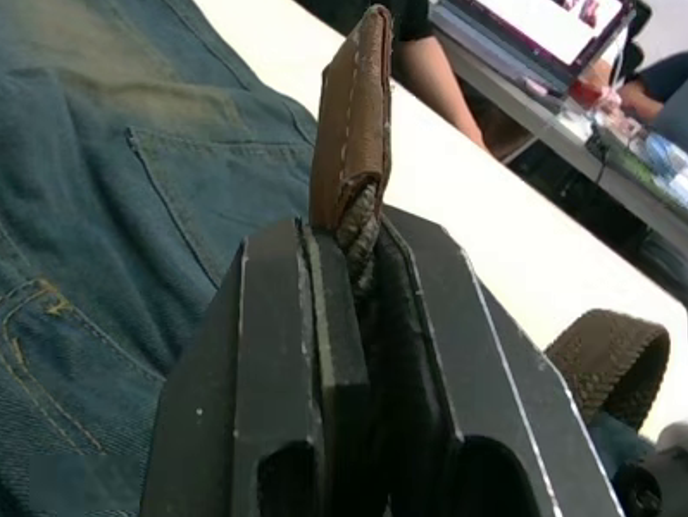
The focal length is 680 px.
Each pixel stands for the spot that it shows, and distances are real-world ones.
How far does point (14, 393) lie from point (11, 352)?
0.048 feet

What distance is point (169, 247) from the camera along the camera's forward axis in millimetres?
278

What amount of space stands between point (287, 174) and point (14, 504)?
0.26 meters

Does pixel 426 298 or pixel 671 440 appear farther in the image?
pixel 671 440

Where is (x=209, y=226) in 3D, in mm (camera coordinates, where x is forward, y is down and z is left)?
(315, -15, 64)

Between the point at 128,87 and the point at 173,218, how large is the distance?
10.3 cm

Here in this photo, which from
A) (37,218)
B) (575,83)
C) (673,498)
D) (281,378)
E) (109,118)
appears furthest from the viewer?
(575,83)

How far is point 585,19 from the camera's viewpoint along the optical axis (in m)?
1.56

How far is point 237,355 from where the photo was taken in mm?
64

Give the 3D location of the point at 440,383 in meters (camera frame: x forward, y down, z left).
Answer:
(0.062, 0.011, -0.008)

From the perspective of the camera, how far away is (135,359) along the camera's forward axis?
0.23 m

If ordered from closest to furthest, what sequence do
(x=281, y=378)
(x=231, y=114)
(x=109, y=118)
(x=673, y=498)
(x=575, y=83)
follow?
(x=281, y=378), (x=673, y=498), (x=109, y=118), (x=231, y=114), (x=575, y=83)

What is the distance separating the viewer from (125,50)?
39.7 centimetres

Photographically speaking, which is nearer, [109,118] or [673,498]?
[673,498]

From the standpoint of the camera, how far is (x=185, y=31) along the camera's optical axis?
48.0 cm

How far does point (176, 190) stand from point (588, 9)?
4.901 ft

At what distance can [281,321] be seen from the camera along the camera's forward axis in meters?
0.07

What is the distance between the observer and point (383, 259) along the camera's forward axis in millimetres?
78

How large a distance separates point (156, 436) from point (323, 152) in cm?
4.4

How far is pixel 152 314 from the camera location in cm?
24.8

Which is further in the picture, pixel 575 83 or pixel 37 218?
pixel 575 83

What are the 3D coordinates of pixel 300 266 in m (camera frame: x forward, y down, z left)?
(0.074, 0.001, 0.005)

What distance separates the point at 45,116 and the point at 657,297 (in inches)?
23.05
